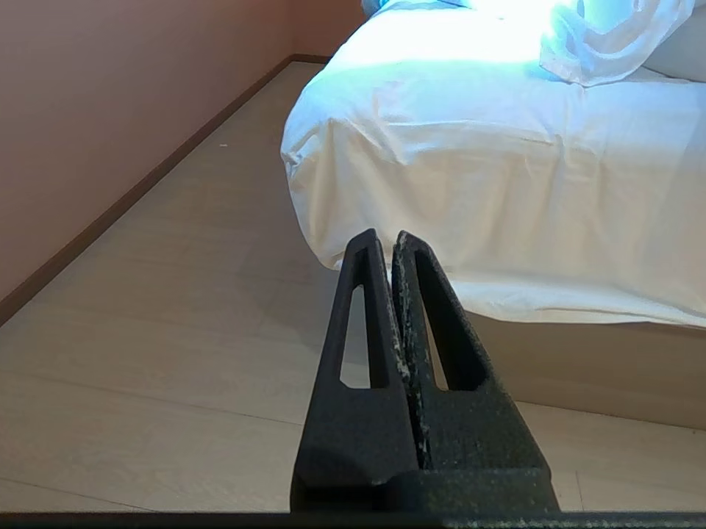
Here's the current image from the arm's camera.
Q: Who's closer to the camera, point column 260, row 74 or point column 701, row 361?
A: Point column 701, row 361, by the look of it.
Q: What's the distance from my viewpoint to point column 192, row 278? [metres]
A: The depth is 1.190 m.
Q: How far away from the viewer does point column 67, row 260 sit? [metres]
A: Approximately 1.228 m.
Q: What's the z-distance of point column 385, row 227 from the camera? [metres]
A: Around 0.663 m.
Q: i need the depth for point column 308, row 185
[metres]
A: About 0.676 m.
Q: What's the z-distance of point column 340, row 203 from the camera? [metres]
A: 0.674 m.
Q: What's the 3D distance point column 67, row 260 to point column 192, row 278? [metres]
A: I'd say 0.340 m.
Q: What's the as-the-crow-flies distance from point column 701, row 361 to point column 385, row 227? [metres]
A: Around 0.553 m, point to point.
